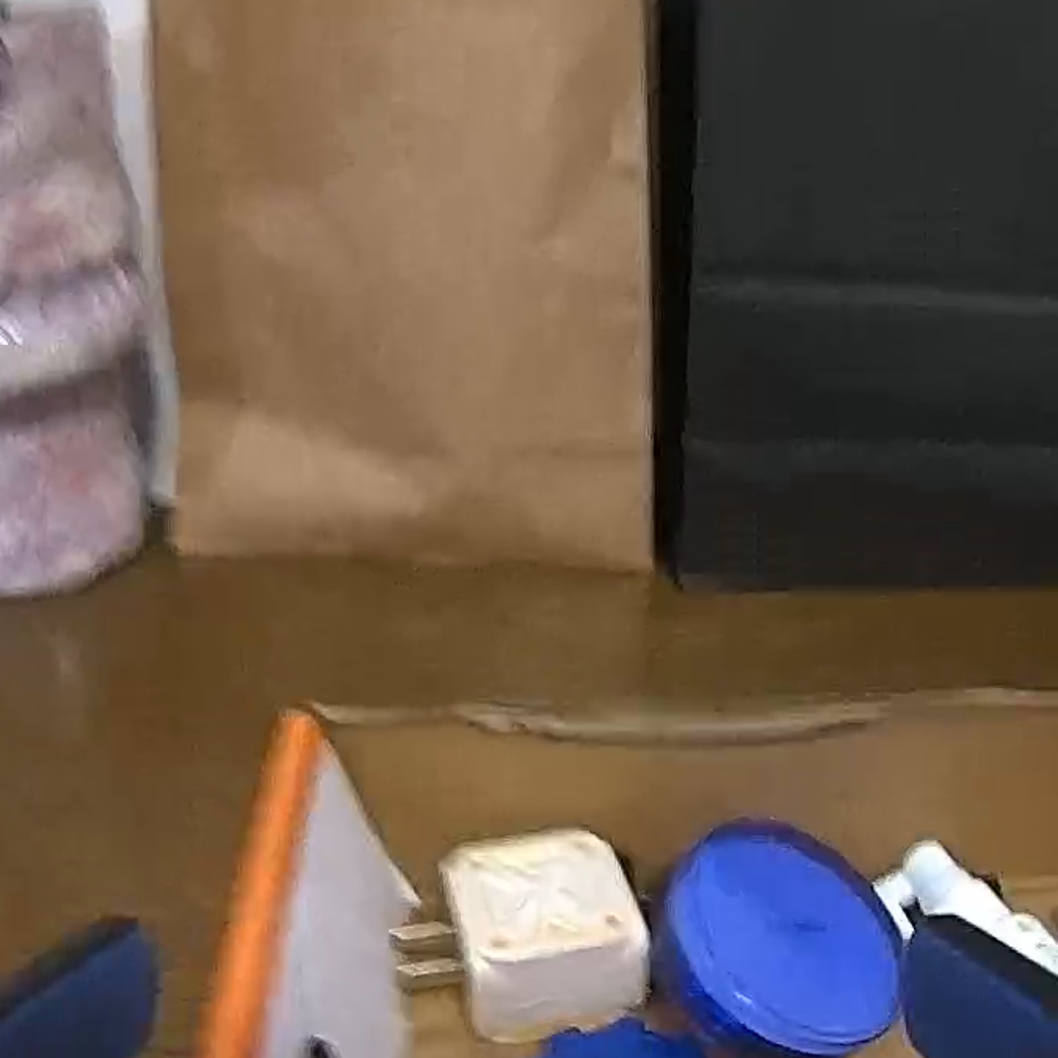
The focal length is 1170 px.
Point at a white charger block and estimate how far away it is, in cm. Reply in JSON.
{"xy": [544, 930], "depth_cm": 26.7}
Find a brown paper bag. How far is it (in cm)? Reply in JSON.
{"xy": [408, 237], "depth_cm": 43.9}
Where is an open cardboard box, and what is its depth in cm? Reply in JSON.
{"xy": [698, 754], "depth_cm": 28.9}
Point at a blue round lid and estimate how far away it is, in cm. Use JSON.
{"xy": [784, 950], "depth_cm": 26.6}
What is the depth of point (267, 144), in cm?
43.2
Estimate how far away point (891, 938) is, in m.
0.285
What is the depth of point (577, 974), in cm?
26.6
